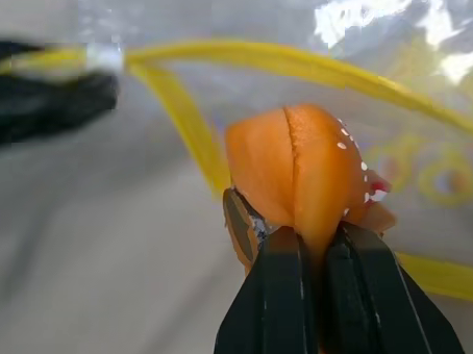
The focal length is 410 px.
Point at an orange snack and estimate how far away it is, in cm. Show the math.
Location: (300, 171)
Opposite edges: (260, 214), (355, 143)
Apparent size = √((355 - 260)² + (214 - 143)²) = 119 px
Real size ≈ 2.6 cm
Distance = focal length × real size / apparent size = 410 × 2.6 / 119 = 9.0 cm
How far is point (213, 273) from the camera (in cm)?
14.9
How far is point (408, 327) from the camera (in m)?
0.061
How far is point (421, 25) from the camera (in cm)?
19.6
